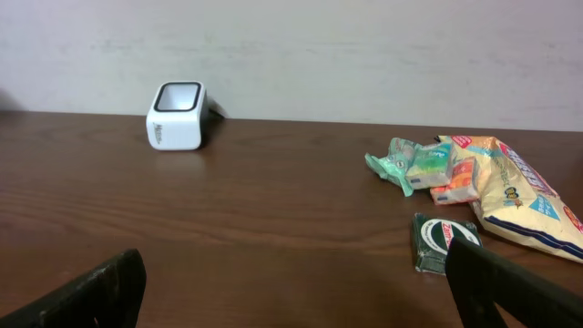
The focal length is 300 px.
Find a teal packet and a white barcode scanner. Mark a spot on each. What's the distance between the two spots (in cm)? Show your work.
Teal packet: pixel (389, 167), depth ≈ 41.9 cm
White barcode scanner: pixel (178, 109), depth ≈ 49.5 cm
Gap across the image ≈ 34.1 cm
Depth gap = 49.5 - 41.9 = 7.6 cm
Distance = √(gap across the image² + depth gap²) = √(34.1² + 7.6²) = 34.9 cm
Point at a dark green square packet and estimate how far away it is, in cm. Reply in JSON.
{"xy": [434, 231], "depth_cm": 31.4}
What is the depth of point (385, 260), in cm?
31.0
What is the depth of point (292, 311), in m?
0.261
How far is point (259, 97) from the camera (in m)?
0.603
